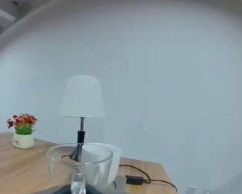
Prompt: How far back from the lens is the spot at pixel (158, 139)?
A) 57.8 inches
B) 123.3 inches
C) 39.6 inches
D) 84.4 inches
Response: C

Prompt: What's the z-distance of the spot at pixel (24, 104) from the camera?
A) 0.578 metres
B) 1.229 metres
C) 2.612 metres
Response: B

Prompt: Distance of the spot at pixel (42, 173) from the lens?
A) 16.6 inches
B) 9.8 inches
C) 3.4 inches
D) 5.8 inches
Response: B

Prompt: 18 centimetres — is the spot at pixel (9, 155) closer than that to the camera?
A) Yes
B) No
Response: B

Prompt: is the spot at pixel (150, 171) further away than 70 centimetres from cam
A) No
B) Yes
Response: A

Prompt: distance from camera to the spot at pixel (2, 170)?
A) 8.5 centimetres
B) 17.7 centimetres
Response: B

